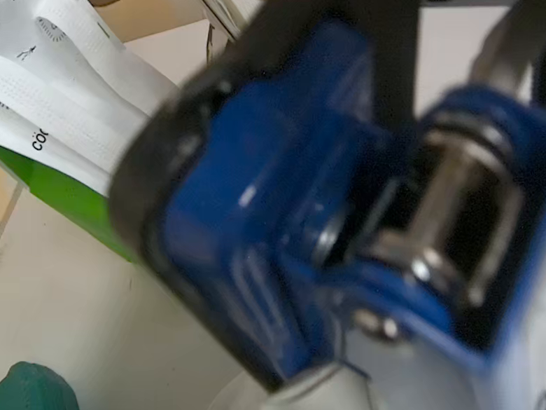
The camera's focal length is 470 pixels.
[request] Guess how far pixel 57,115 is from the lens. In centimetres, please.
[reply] About 29.3 centimetres.
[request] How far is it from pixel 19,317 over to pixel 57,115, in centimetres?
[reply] About 28.1 centimetres.
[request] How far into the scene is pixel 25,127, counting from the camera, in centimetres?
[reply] About 29.0 centimetres.
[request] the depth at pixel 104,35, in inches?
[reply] About 12.8 inches.
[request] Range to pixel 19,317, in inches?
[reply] About 19.1 inches.
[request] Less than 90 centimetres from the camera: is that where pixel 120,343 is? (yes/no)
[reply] Yes.
